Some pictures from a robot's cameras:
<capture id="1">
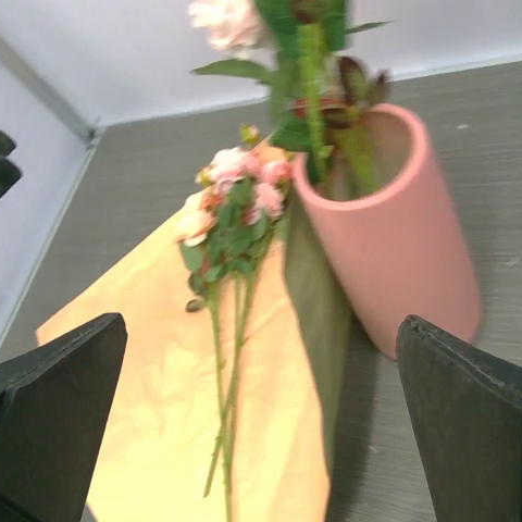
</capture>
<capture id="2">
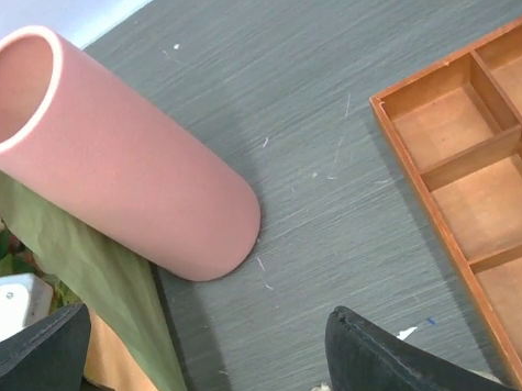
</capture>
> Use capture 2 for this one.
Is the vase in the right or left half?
left
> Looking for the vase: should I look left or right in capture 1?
right
